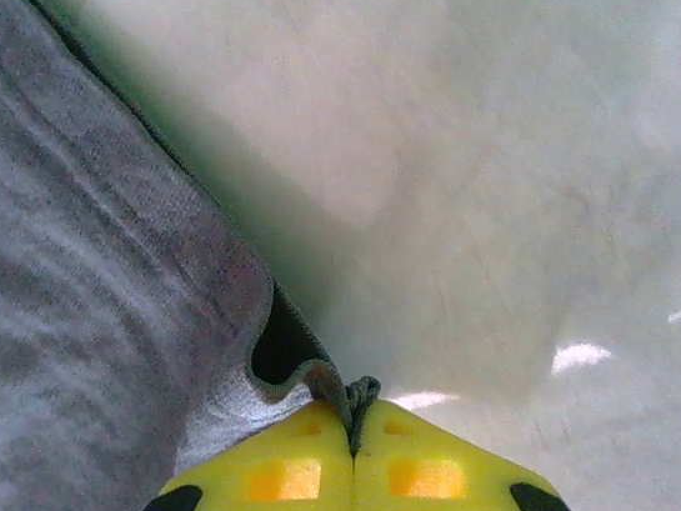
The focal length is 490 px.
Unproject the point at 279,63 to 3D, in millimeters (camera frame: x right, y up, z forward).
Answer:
(-10, 33, 83)

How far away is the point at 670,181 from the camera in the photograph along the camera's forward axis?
0.232 ft

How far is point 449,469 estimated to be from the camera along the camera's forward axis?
0.226 ft

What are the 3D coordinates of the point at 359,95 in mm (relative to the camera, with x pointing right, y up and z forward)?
(3, 26, 80)

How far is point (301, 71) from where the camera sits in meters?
0.082

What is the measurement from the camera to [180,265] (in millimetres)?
103

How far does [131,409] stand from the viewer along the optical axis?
0.129 m

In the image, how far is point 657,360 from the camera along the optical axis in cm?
8.2

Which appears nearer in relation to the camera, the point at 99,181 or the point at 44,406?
the point at 99,181

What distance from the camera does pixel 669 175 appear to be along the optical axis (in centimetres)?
7.0

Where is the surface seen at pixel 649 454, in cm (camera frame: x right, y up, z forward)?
(5.7, -3.6, 8.9)

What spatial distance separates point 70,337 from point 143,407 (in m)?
0.026

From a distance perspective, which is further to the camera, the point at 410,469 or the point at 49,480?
the point at 49,480

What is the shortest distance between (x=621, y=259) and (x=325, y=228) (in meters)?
0.050

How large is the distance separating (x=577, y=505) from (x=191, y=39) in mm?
117

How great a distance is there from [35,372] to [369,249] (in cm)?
10.4

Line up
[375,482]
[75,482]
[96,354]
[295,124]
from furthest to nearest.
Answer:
[75,482] > [96,354] > [295,124] > [375,482]

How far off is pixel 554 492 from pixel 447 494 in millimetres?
13

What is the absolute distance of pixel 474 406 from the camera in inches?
3.84

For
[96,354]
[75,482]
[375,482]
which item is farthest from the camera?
[75,482]

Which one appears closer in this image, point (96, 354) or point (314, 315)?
point (314, 315)

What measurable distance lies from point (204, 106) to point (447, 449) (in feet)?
0.235

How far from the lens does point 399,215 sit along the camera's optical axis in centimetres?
8.7
